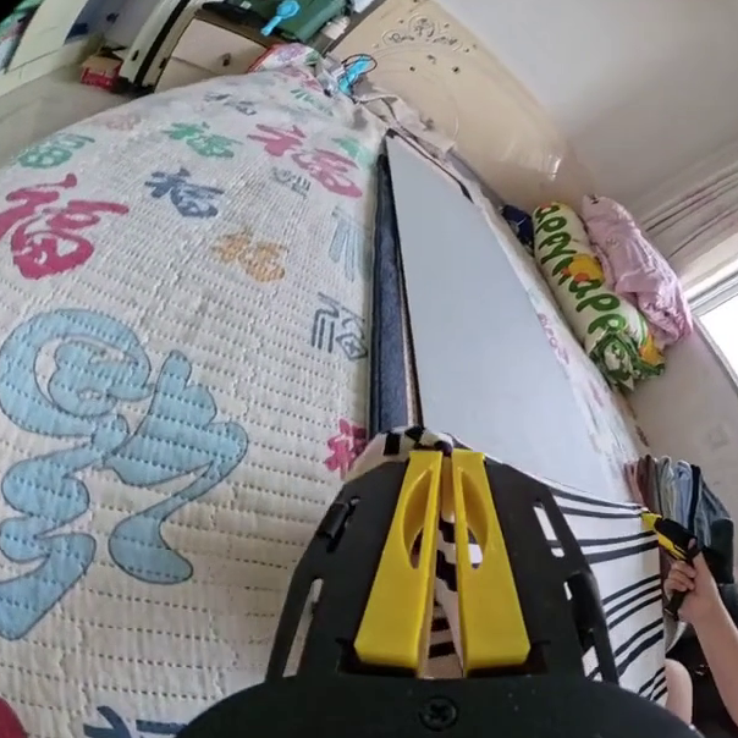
Prompt: Straight-line distance, the surface at (x=387, y=295) to the surface at (x=220, y=612)? A rough figure will do.
Response: 40 cm.

Prompt: Where along the depth axis is the surface at (x=562, y=646), counting from the camera? A rough figure will do.
Response: 4 cm.

Prompt: How far from the camera would you say the surface at (x=387, y=295) is? A rough figure will do.
Response: 46 cm.

Prompt: From where this photo was taken, how far away is the surface at (x=166, y=342)? A rough figure will do.
Response: 26 cm.

Prompt: distance from camera to the surface at (x=664, y=321)? A rough figure will do.
Response: 144 cm.

Prompt: Tell me how far into the scene the surface at (x=368, y=617) sits, measured from the camera. A rough figure will do.
Response: 6 cm.

